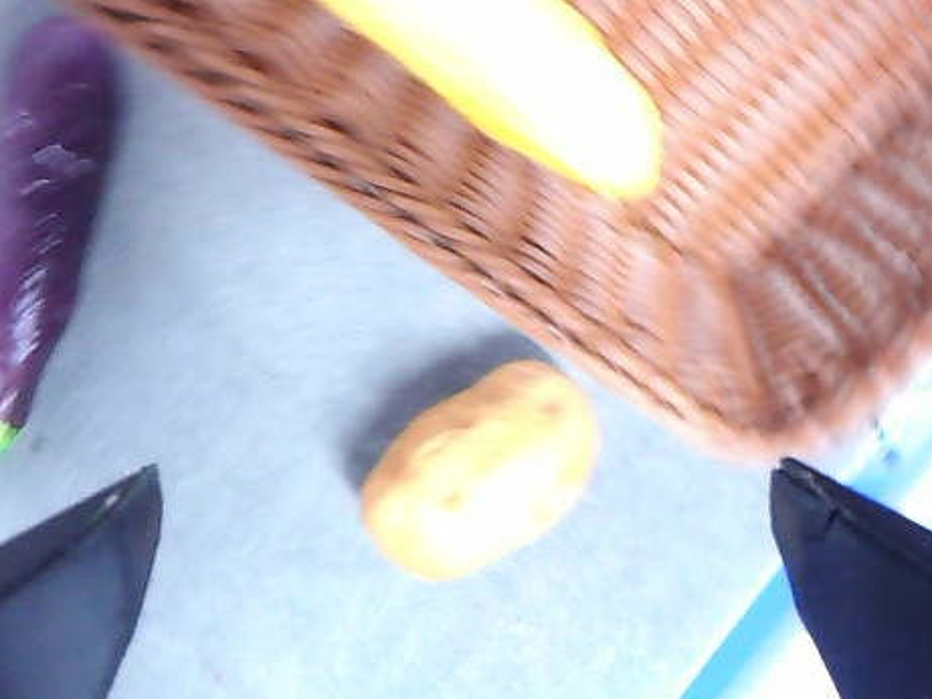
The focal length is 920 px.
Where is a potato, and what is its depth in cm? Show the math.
Location: (486, 469)
Endpoints: (375, 537), (591, 410)
Size in the image = sqrt((591 - 375)^2 + (537 - 410)^2) = 251 px
Physical size: about 9.6 cm
Distance from the camera = focal length * physical size / size in the image = 920 * 9.6 / 251 = 35.2 cm
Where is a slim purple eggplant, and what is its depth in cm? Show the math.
Location: (55, 130)
Endpoints: (2, 448), (74, 20)
Size in the image = sqrt((74 - 2)^2 + (448 - 20)^2) = 434 px
Physical size: about 15.9 cm
Distance from the camera = focal length * physical size / size in the image = 920 * 15.9 / 434 = 33.7 cm
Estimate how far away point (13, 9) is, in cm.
36.3
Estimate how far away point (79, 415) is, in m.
0.357
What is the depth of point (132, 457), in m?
0.357
